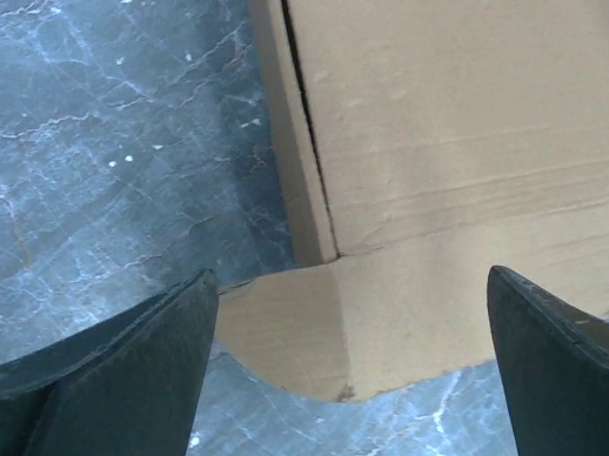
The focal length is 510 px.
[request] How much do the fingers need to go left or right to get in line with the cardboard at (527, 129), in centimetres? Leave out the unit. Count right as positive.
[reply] 7.7
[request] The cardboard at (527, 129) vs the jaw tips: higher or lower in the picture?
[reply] higher
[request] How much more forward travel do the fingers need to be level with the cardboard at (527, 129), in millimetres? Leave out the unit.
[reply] 90
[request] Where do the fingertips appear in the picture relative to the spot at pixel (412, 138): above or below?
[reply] below
